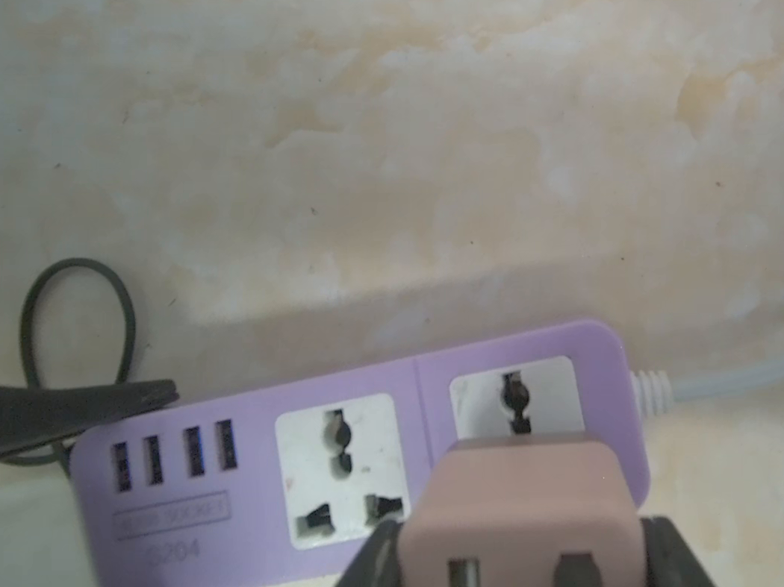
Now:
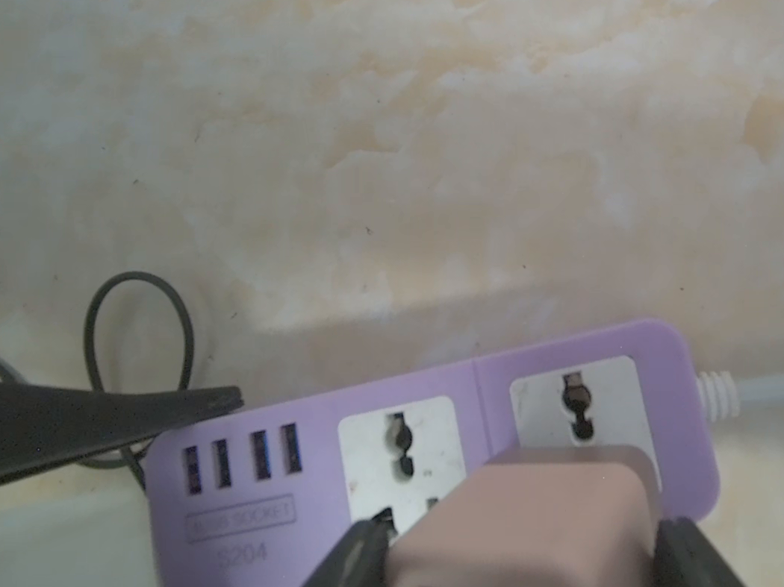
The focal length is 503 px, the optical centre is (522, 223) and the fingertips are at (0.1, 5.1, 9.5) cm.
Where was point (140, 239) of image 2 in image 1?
[64, 225]
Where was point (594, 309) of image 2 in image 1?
[540, 283]
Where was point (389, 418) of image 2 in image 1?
[328, 415]
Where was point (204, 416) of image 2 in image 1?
[134, 411]
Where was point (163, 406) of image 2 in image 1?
[91, 401]
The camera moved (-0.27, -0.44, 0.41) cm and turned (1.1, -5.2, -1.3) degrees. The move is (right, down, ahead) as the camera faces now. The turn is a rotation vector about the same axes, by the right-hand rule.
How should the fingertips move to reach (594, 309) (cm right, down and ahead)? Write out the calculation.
Match in image 1: (540, 283)
Lens distortion: small
Corrected for the turn = (540, 283) rotated by (-1.1, 5.2, 1.3) degrees = (585, 294)
Parallax in y = 294 - 309 = -15 px
Pixels from centre = 294 - 223 = 71 px
Depth = (focal length * move down - pixels from centre * move ahead) / parallax = (503 * (-0.44) - 71 * 0.41) / (-15) = (-221.32 - 29.11) / (-15) = -250.43 / (-15) = 16.7 cm
Right of the camera: about 2.4 cm
Down from the camera: about 2.7 cm
Offset = (right, down, depth) - fingertips = (2.4, 2.7, 16.7) - (0.1, 5.1, 9.5) = (2.3, -2.4, 7.2) cm
Between the fingers? no
